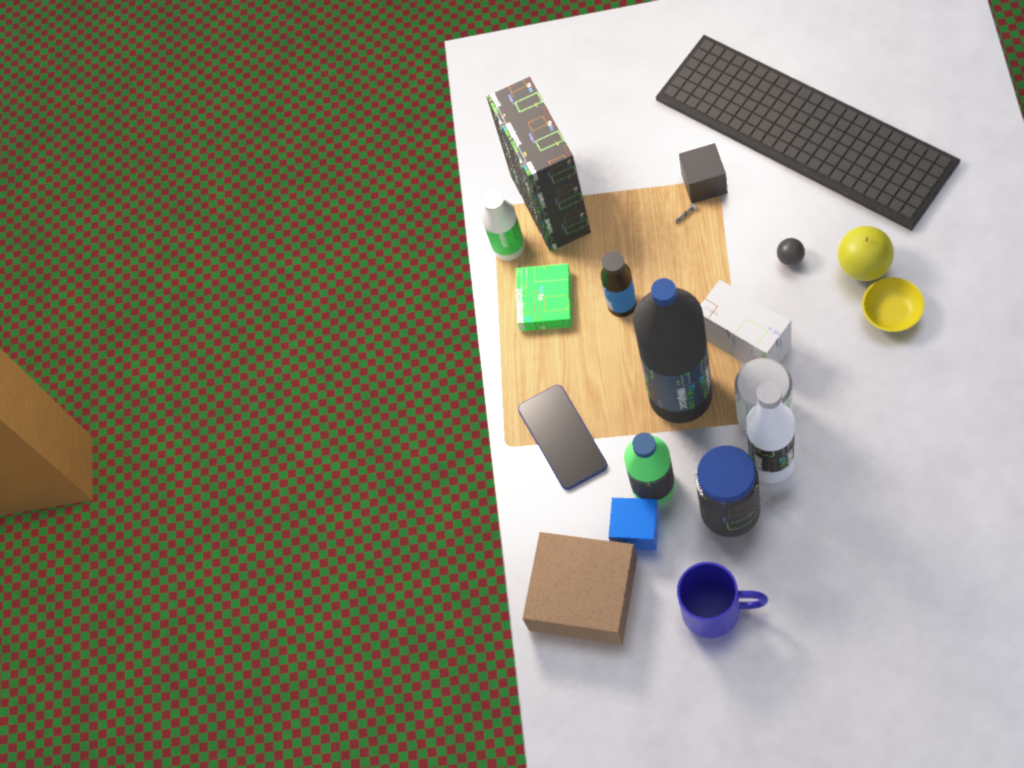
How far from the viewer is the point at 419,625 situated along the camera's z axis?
291.5 cm

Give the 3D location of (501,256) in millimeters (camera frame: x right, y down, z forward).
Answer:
(-15, -185, 2325)

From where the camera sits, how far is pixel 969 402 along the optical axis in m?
2.13

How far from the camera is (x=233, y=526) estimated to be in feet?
10.02

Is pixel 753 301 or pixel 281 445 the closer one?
pixel 753 301

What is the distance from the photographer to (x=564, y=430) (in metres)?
2.20

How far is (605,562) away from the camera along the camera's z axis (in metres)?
2.06

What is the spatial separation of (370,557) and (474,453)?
10.88 inches

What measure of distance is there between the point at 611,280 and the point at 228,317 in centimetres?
128.6

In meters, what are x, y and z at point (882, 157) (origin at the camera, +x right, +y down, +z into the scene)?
(0.528, -0.323, 2.285)

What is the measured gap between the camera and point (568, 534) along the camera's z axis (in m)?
2.15

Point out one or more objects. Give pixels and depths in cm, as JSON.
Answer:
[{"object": "block", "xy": [703, 173], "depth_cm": 227.7}, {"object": "bottle", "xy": [771, 434], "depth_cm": 199.2}]

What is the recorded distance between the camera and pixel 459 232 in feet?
10.64

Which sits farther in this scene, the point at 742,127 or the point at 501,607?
the point at 501,607

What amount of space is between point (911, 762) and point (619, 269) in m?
0.73

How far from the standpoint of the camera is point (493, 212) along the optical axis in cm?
222.8

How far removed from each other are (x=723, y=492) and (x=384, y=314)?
1.34 m
